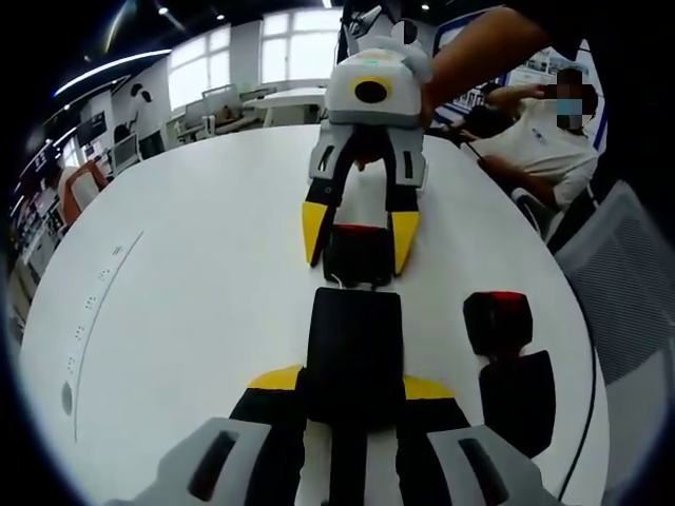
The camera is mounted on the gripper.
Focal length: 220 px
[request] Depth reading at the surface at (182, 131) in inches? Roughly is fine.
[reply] About 92 inches.
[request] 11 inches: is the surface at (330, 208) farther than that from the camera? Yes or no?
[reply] No
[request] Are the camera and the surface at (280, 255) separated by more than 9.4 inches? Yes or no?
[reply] No
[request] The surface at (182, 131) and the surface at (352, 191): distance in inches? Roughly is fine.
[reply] roughly 160 inches
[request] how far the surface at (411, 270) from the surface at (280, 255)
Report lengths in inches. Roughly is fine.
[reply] About 4 inches apart.
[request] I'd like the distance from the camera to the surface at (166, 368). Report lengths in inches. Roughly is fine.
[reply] About 4 inches from the camera.
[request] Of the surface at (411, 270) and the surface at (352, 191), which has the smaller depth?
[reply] I'd say the surface at (411, 270).
